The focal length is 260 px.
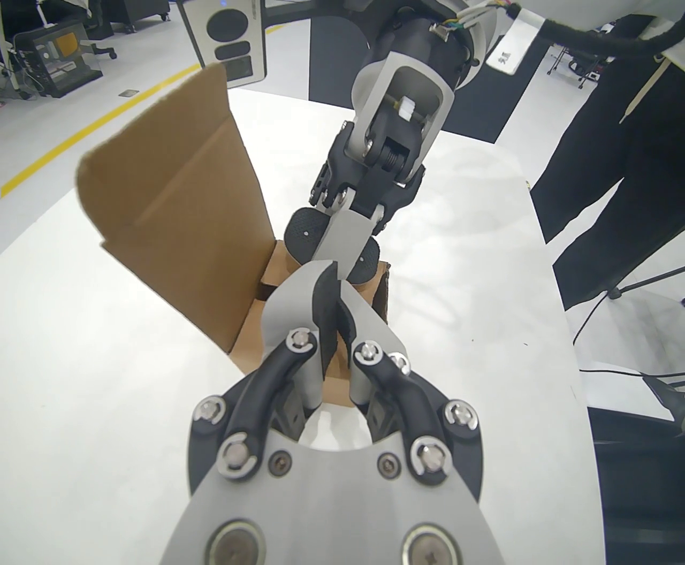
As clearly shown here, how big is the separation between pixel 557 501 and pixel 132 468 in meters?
0.304

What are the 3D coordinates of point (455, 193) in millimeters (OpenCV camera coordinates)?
(173, -131, 359)

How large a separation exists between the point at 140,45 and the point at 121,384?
399.6 centimetres

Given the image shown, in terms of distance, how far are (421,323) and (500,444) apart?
111 mm

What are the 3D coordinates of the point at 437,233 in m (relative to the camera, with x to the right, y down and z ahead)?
(0.127, -0.064, 0.312)

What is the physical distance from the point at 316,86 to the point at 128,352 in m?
1.081

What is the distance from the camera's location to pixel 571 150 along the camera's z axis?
62.3cm

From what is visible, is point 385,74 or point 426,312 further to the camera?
point 426,312

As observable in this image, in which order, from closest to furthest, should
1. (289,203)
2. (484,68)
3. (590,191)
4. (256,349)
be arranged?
(256,349), (289,203), (590,191), (484,68)

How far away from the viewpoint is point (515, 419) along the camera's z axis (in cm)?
19.9

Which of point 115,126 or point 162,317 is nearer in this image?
point 162,317

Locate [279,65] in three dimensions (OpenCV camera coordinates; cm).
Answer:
(-52.9, -215.1, 238.7)

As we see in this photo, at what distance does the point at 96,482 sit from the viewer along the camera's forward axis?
0.505 feet

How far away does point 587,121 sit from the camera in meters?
0.561

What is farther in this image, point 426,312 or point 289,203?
point 289,203

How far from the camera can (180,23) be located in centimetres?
301.8

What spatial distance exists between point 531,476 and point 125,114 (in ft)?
8.214

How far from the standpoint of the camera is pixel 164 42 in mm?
2553

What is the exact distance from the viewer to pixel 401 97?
120 mm

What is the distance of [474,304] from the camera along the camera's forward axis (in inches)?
10.18

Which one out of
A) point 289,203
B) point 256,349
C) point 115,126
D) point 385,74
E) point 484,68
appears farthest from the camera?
point 115,126

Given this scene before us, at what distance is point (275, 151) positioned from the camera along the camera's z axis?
37.7 cm

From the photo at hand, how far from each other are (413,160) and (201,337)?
208mm
